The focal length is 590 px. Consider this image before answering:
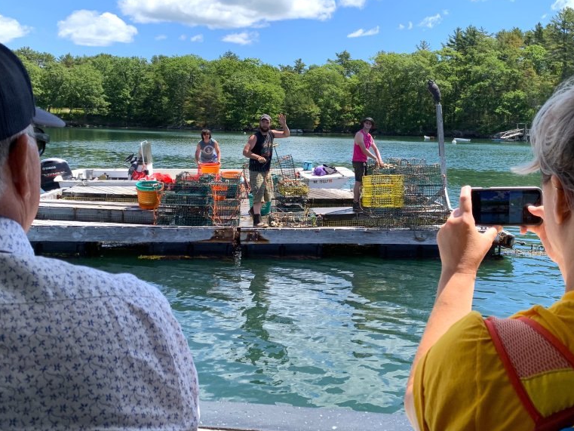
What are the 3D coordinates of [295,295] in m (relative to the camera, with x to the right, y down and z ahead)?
(0.16, 1.49, 11.02)

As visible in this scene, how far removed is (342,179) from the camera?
2053cm

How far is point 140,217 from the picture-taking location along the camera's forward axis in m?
14.3

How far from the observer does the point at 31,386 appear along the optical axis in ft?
3.70

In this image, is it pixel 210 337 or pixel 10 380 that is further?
pixel 210 337

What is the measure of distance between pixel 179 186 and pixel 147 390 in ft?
41.5

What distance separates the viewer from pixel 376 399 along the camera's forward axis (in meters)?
6.75

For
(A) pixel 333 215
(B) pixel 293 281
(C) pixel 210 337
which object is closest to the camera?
(C) pixel 210 337

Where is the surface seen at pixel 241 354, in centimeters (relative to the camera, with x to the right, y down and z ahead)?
(-62, 190, 819)

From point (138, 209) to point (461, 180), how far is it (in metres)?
22.6

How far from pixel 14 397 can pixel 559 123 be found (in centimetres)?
115

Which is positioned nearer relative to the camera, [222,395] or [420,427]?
[420,427]

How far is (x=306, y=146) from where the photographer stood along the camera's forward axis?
64833mm

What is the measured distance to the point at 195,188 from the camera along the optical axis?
44.7 ft

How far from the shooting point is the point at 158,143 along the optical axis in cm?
6487

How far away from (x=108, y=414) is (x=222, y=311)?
29.7 feet

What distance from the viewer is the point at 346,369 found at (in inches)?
300

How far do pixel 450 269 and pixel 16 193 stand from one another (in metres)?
1.01

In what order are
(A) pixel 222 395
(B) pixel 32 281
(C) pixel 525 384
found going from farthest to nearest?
(A) pixel 222 395 > (B) pixel 32 281 > (C) pixel 525 384

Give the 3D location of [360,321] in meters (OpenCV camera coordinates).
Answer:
(1.20, 1.71, 9.56)

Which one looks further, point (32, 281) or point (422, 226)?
point (422, 226)

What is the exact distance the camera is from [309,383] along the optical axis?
23.9 feet

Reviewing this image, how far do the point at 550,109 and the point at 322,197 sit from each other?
15.9m
